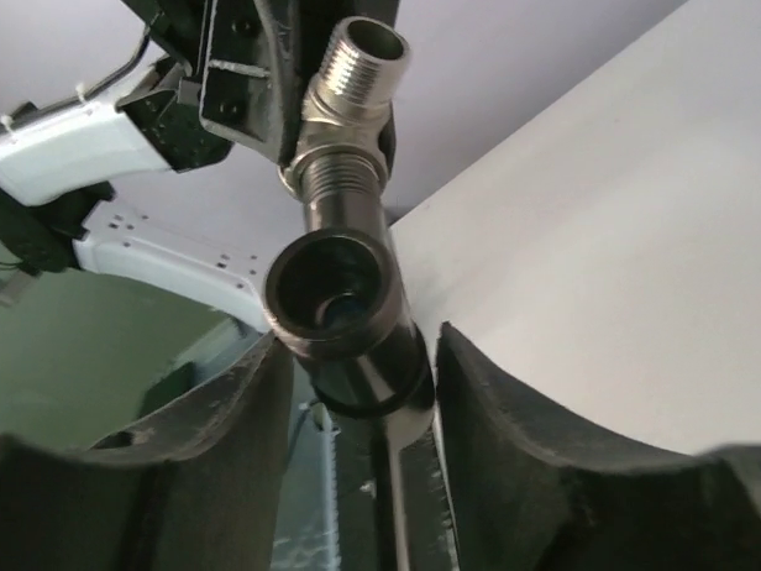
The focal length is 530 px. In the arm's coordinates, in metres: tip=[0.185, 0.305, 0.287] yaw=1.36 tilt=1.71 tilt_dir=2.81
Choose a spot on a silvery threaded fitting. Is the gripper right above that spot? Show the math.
Silvery threaded fitting: at (346, 106)
Where the gripper would land: below the picture
Offset right in the picture ≈ 0.032 m
Offset up in the picture ≈ 0.026 m
Picture right, in the arm's axes = (cos(yaw), sin(yaw)) = (cos(1.36), sin(1.36)) = (0.209, 0.978)
Picture up, in the arm's axes = (-sin(yaw), cos(yaw)) = (-0.978, 0.209)
Move = offset right × picture right + offset up × picture up = 0.032 × (0.209, 0.978) + 0.026 × (-0.978, 0.209) = (-0.019, 0.037) m
New position = tip + move = (0.185, 0.305) + (-0.019, 0.037) = (0.166, 0.342) m
Length of the move = √((-0.019)² + 0.037²) = 0.042 m
Lined up (within 0.02 m)? 0.042 ≥ 0.02, so no
